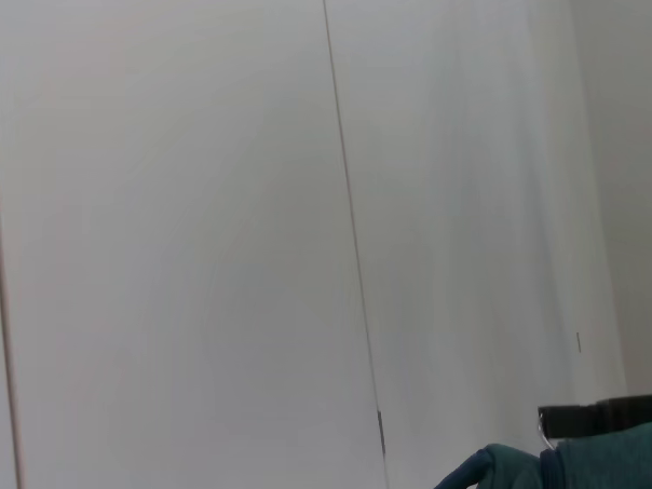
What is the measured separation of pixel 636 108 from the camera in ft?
4.871

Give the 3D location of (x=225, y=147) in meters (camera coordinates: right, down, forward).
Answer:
(-0.082, -0.079, 0.534)

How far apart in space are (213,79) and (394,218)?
0.282 meters

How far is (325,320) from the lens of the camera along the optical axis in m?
0.609

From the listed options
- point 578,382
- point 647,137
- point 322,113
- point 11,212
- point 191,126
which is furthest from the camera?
point 647,137

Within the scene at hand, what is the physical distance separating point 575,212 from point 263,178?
0.947 m

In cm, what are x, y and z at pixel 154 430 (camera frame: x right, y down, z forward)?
(-11.4, 12.4, 44.1)

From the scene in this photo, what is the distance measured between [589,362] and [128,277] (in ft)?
3.478

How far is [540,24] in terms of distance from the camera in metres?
1.310

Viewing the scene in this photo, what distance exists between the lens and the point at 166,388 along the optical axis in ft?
1.488

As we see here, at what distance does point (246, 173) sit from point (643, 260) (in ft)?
3.968

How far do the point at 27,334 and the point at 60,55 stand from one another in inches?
7.02

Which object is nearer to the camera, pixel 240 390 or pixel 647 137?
pixel 240 390

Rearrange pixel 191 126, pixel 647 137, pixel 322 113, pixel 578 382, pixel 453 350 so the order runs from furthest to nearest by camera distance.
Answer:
pixel 647 137 > pixel 578 382 > pixel 453 350 > pixel 322 113 > pixel 191 126

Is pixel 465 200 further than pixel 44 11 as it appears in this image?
Yes

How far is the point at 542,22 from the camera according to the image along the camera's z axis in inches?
52.26

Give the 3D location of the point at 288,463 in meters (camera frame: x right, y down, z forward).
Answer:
(-0.031, 0.181, 0.543)

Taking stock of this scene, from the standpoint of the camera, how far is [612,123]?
4.969ft

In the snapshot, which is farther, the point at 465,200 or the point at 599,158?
the point at 599,158

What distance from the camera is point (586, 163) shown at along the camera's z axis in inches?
57.89

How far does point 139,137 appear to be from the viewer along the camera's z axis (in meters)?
0.466

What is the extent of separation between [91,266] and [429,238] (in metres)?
0.469

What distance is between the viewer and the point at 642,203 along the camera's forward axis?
4.844 feet
